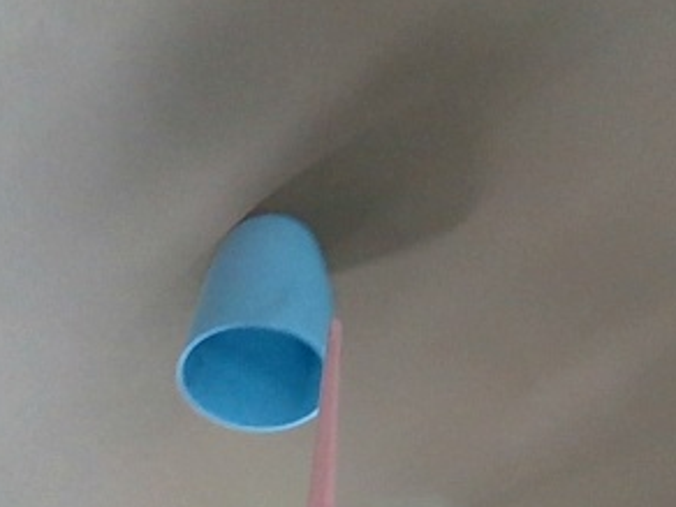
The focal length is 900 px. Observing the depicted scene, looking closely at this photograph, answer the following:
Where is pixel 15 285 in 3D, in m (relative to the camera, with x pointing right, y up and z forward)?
(-0.194, -0.020, 0.543)

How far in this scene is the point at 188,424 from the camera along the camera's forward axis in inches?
24.28

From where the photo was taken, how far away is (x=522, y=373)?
58.3cm

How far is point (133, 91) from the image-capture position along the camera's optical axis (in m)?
0.46

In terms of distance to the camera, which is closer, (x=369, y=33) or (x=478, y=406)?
(x=369, y=33)

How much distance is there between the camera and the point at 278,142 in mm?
477

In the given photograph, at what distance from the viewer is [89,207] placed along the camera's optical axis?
1.657ft

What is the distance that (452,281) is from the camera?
535 millimetres

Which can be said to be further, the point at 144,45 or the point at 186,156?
the point at 186,156

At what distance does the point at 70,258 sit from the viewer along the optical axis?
1.732ft

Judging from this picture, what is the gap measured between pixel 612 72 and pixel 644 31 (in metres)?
0.03

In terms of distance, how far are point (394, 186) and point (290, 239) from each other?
0.212 ft

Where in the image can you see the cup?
(253, 329)

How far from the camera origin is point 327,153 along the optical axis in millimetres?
482

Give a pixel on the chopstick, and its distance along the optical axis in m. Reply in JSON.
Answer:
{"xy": [318, 491], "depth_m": 0.206}

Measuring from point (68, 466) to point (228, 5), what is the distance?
14.84 inches

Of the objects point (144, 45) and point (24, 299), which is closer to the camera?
point (144, 45)

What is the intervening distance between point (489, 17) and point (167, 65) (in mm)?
159

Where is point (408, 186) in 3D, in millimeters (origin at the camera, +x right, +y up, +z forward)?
(39, 36, 494)
